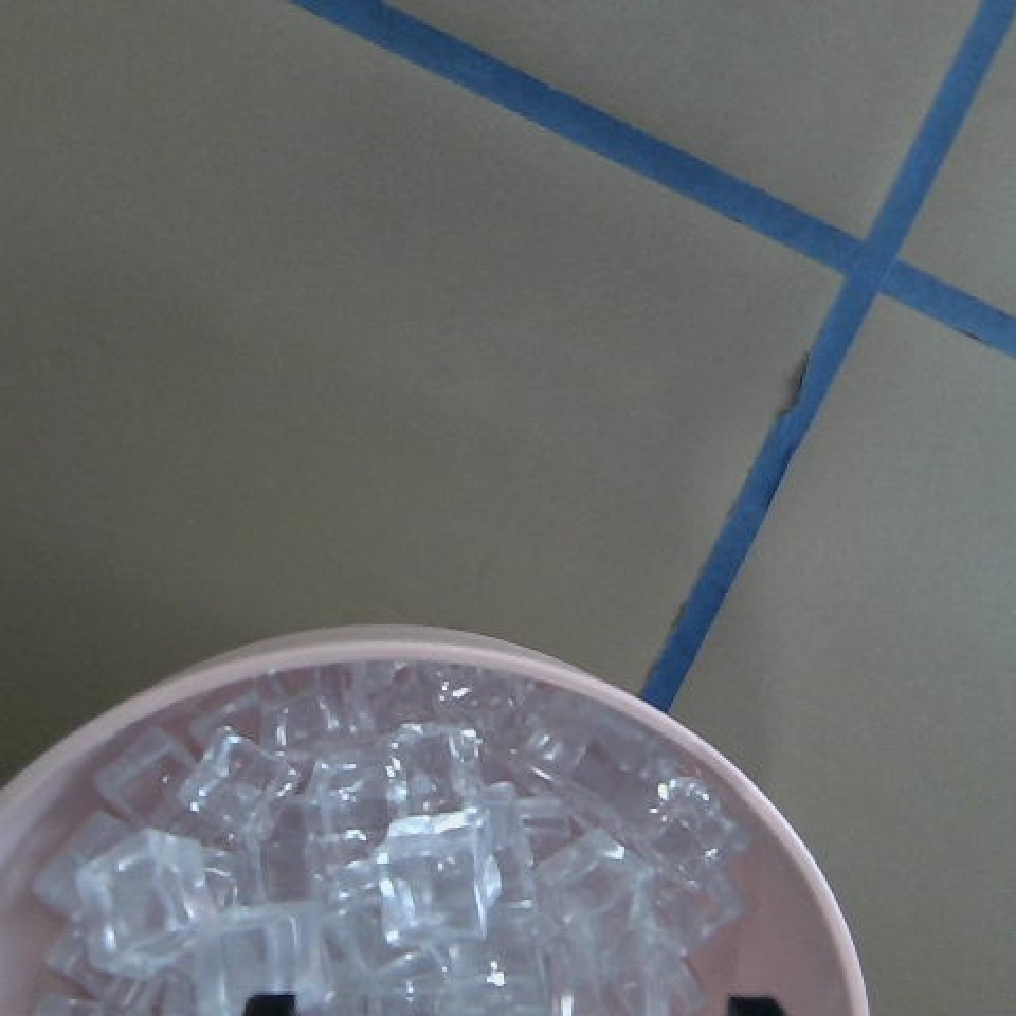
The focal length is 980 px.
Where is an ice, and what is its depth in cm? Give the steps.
Position in the image: (142, 890)
Edges: (135, 834), (158, 967)
Apparent span = sqrt((158 - 135)^2 + (967 - 834)^2) = 135 px
Physical span ≈ 3.0 cm
Depth = focal length * physical span / apparent span = 980 * 3.0 / 135 = 21.8 cm
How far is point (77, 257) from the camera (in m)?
0.259
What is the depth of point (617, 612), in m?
0.285
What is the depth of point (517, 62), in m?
0.258
